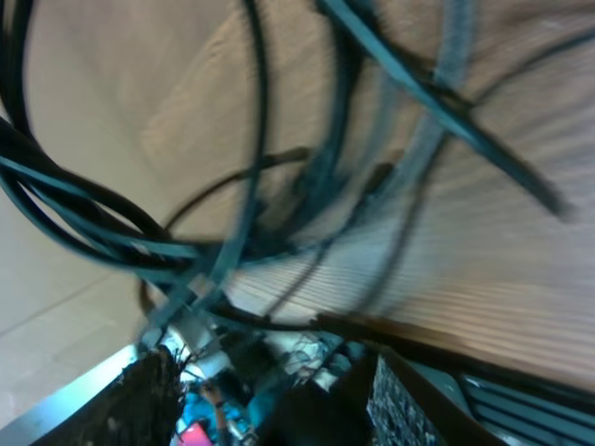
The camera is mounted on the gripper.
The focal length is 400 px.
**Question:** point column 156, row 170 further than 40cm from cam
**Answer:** Yes.

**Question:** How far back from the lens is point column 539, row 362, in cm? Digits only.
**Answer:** 30.1

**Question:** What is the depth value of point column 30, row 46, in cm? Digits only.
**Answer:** 76.5

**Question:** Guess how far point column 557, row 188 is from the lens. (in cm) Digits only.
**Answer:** 22.5

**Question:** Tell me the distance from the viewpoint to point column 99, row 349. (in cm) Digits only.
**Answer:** 81.0

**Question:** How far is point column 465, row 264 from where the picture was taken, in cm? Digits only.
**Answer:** 30.6

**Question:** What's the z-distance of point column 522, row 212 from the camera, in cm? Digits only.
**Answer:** 24.9

